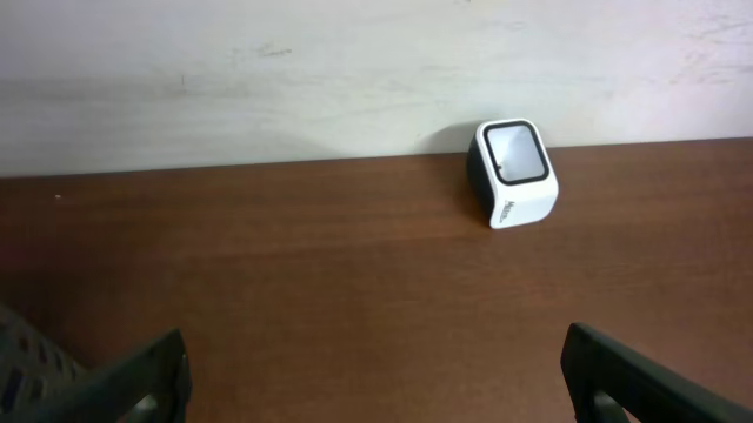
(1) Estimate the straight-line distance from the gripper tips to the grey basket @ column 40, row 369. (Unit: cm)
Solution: The gap from the gripper tips to the grey basket is around 27.3 cm.
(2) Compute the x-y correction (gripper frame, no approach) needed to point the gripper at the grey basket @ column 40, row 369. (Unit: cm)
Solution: The sideways and vertical offset from the gripper's axis to the grey basket @ column 40, row 369 is 21.8 cm to the left and 12.7 cm down.
